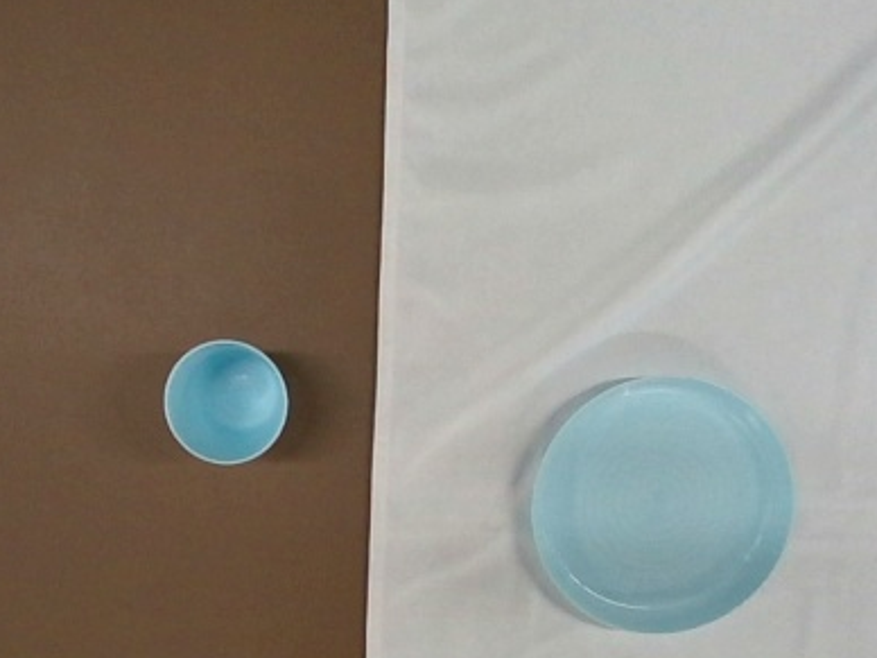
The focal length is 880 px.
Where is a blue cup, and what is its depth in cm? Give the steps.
Position in the image: (227, 401)
Edge pixels: (163, 402), (288, 402)
Apparent size = 288 - 163 = 125 px
Physical size ≈ 8.5 cm
Depth = focal length · physical size / apparent size = 880 · 8.5 / 125 = 59.8 cm
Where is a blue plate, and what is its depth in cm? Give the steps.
Position in the image: (663, 503)
Edge pixels: (527, 505), (794, 505)
Apparent size = 794 - 527 = 267 px
Physical size ≈ 19.1 cm
Depth = focal length · physical size / apparent size = 880 · 19.1 / 267 = 63.0 cm
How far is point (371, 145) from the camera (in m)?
0.600
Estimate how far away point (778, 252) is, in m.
0.608
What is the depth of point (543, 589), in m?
0.638
